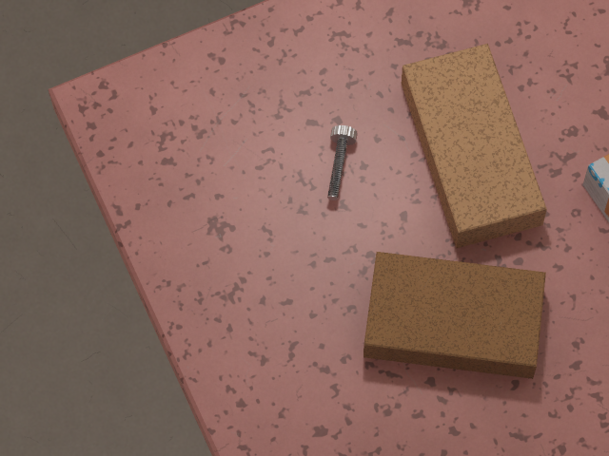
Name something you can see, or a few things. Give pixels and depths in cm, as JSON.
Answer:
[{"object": "box", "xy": [473, 145], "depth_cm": 106.6}]

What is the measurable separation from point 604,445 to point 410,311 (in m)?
0.122

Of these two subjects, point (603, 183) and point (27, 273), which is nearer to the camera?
point (603, 183)

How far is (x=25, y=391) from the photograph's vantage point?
6.072 ft

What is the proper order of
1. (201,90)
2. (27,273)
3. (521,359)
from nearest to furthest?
(521,359), (201,90), (27,273)

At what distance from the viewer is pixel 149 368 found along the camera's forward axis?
1.858 meters

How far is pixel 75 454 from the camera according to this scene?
71.94 inches

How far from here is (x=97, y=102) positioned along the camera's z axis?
110.6cm

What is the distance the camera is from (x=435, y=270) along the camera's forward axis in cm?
104.2

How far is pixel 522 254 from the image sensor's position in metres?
1.068

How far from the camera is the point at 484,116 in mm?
1073

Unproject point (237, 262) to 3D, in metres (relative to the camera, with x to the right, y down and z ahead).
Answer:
(-0.036, 0.019, 1.069)

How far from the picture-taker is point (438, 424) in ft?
3.388

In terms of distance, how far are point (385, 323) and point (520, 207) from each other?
0.096 m

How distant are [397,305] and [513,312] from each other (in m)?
0.060

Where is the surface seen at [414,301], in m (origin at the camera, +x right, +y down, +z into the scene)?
(0.057, 0.038, 1.035)

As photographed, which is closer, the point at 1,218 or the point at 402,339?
the point at 402,339

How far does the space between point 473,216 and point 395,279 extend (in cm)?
5.5
